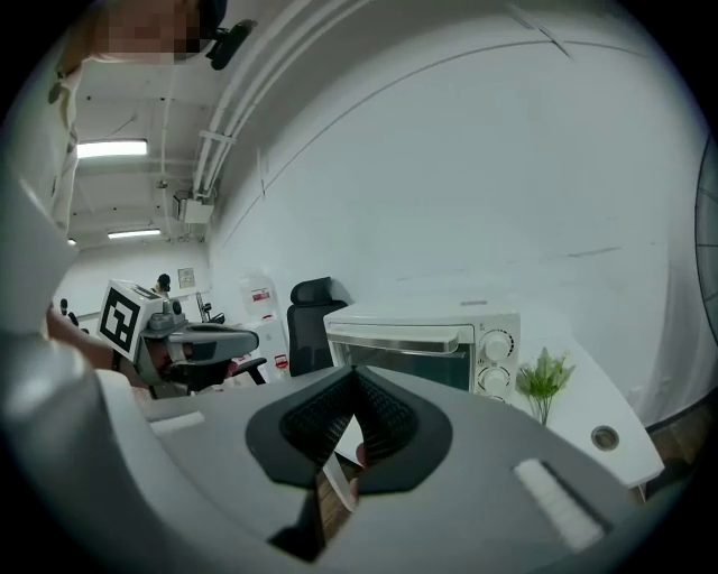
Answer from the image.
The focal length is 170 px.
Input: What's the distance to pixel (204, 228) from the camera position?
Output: approximately 357.8cm
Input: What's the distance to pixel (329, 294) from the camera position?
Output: approximately 98.4cm
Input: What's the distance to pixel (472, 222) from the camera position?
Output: approximately 57.4cm
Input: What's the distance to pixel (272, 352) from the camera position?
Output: approximately 141.7cm
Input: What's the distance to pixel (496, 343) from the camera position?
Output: approximately 20.4cm
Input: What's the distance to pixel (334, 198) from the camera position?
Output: approximately 95.8cm
